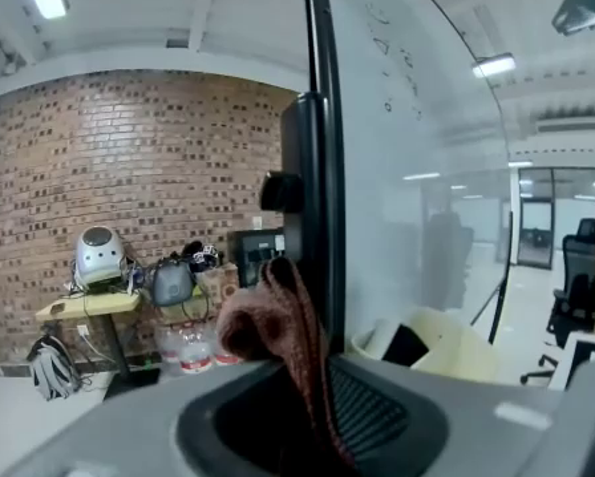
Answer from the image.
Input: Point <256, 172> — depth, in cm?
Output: 168 centimetres
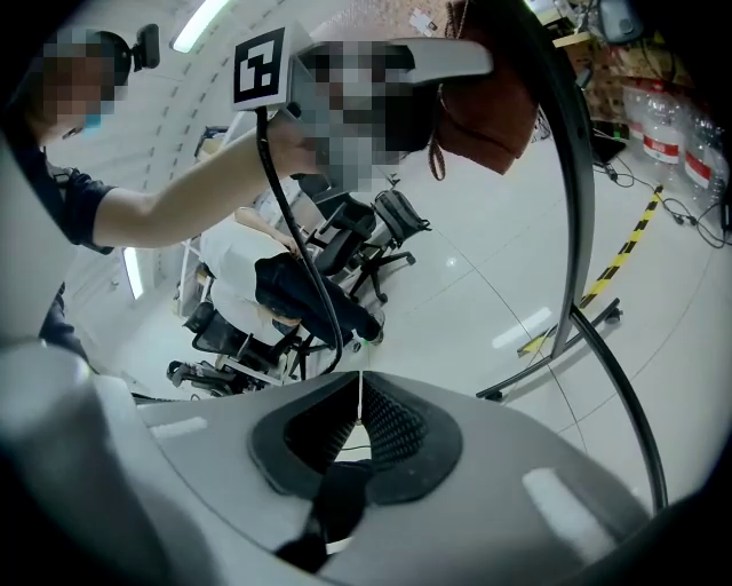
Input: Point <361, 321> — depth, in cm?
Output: 99 centimetres
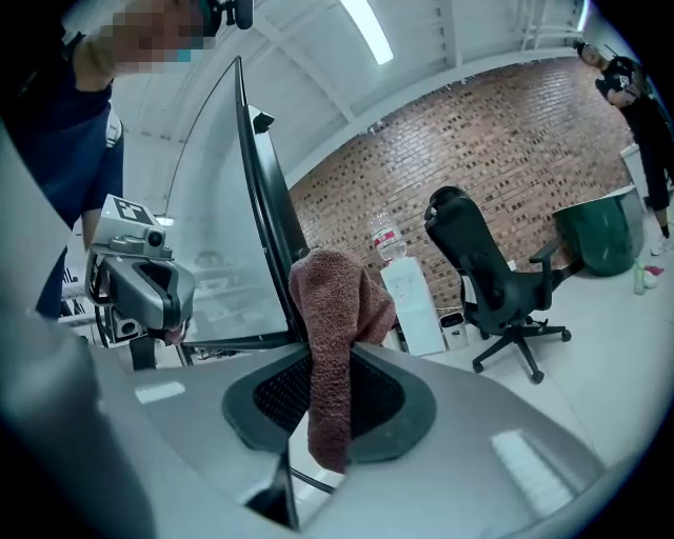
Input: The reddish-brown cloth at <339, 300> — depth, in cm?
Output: 10 centimetres
